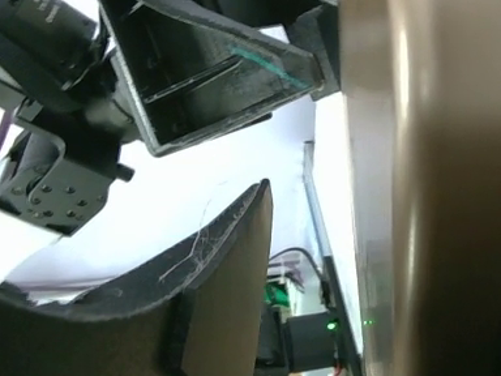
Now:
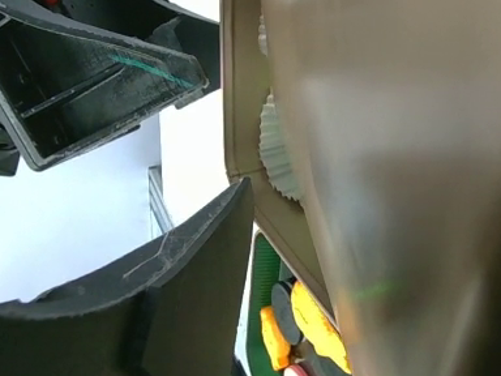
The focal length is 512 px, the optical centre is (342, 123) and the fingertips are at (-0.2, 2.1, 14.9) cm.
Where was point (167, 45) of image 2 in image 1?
[304, 35]
